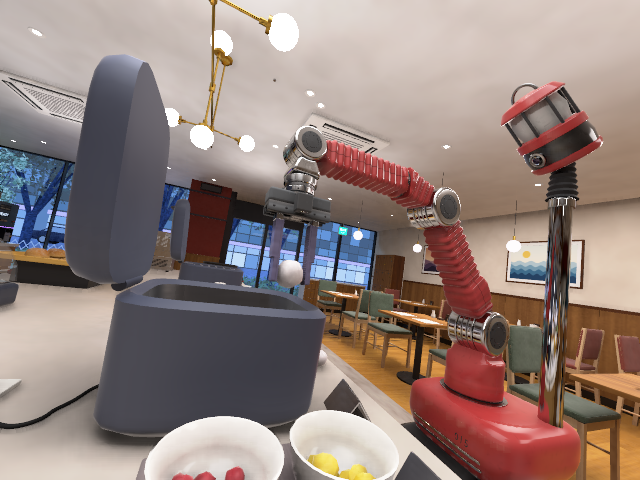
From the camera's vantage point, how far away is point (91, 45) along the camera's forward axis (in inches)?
84.50

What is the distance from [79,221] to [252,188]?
5.613 m

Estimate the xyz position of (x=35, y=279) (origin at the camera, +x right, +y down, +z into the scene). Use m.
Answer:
(-1.381, 0.192, 1.299)

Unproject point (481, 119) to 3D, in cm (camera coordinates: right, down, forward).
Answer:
(140.5, -104.8, 232.8)

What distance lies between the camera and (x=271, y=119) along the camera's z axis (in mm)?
2848

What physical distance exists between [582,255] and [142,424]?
5.188m

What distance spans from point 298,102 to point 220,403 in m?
2.576

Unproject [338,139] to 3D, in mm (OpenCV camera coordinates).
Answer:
(206, -1120, 2981)

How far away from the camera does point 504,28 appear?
151.0cm

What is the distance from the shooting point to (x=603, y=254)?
11.733ft

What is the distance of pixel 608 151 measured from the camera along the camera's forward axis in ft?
8.236

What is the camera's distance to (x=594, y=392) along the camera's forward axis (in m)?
3.154

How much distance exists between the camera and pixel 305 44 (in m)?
1.824

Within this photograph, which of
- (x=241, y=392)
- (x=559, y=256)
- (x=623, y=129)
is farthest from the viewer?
(x=623, y=129)

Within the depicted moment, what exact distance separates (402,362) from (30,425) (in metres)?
4.068

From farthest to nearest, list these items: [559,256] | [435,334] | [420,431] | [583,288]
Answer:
[435,334] > [583,288] > [420,431] > [559,256]

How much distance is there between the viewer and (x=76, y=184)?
1.151 feet

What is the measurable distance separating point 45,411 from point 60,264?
1233 mm

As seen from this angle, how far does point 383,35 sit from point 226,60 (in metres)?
1.173

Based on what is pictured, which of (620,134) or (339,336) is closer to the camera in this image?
(620,134)

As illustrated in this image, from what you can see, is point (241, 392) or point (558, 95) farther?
point (558, 95)

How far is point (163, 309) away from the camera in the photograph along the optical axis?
1.243 feet

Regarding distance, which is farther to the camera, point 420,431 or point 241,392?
point 420,431
